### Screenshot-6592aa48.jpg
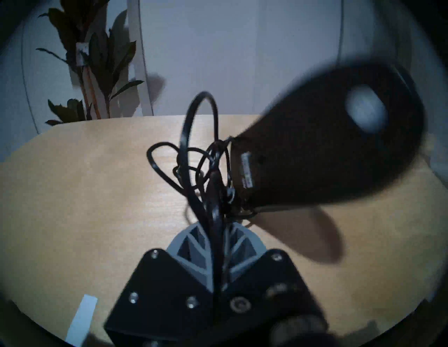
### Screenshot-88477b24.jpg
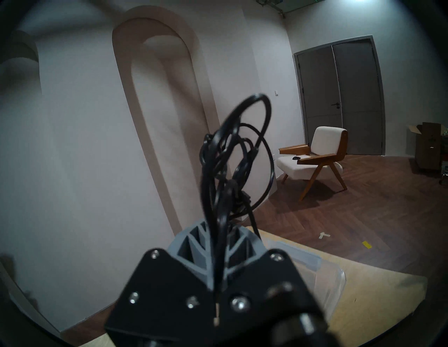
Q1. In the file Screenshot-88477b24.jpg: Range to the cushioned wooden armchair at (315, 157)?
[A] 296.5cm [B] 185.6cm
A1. [B]

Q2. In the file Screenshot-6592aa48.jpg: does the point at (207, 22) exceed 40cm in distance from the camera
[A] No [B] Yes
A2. [B]

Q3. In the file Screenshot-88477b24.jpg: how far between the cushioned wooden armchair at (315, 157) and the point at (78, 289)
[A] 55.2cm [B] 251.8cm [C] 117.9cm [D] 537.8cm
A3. [B]

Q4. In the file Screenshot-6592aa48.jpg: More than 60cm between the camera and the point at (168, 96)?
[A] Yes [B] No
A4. [A]

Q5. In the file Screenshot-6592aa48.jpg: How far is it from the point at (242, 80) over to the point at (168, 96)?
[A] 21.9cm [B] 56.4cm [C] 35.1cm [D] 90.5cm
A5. [B]

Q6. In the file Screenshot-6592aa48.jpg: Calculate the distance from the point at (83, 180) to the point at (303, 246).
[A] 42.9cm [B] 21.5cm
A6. [B]

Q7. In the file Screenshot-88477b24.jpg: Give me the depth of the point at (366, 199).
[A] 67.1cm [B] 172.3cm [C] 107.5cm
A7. [B]

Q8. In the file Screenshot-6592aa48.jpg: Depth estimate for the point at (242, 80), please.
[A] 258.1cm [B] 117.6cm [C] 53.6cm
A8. [B]

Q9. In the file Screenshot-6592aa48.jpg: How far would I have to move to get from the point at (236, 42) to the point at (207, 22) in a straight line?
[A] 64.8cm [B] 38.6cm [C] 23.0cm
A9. [C]

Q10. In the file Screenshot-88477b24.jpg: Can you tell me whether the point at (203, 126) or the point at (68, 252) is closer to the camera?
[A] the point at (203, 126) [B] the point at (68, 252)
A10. [B]

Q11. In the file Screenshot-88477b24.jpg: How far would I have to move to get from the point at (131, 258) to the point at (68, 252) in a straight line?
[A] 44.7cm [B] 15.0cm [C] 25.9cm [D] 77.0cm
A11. [A]

